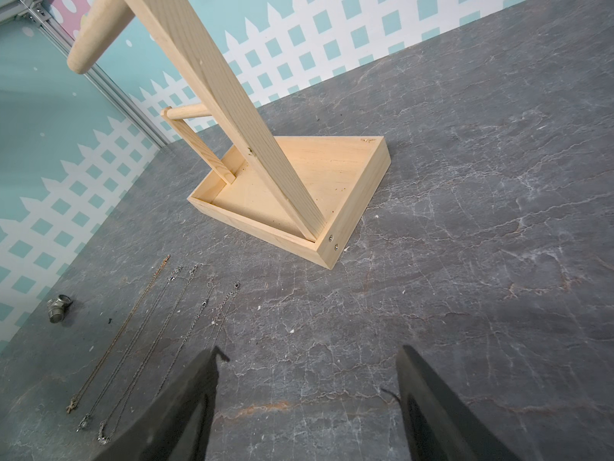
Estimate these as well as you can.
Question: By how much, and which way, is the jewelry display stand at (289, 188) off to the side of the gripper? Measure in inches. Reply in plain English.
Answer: Measured sideways from the fingers, the position of the jewelry display stand at (289, 188) is 0.6 in left.

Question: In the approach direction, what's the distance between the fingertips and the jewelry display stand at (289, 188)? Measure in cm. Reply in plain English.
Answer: Depth-wise, along the approach, the jewelry display stand at (289, 188) lies in front of the fingers by 13.9 cm.

